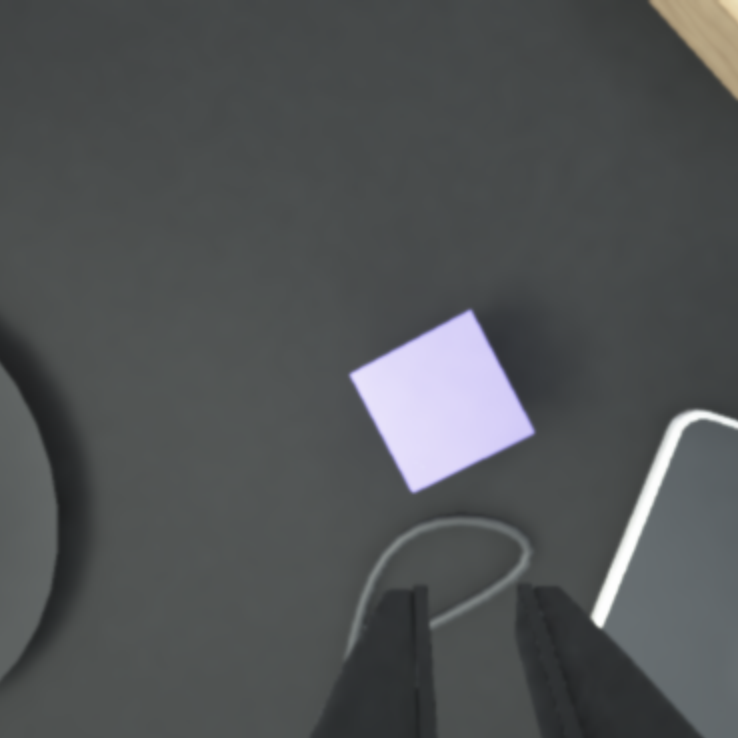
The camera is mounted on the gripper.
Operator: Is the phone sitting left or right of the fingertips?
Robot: right
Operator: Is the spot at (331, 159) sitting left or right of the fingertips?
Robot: left
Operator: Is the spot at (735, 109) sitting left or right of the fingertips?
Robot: right
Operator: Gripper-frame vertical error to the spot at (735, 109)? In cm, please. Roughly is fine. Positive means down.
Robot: -10
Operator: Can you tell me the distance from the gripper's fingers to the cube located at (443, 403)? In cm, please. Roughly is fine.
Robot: 9
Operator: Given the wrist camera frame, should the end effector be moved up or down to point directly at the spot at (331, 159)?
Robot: up
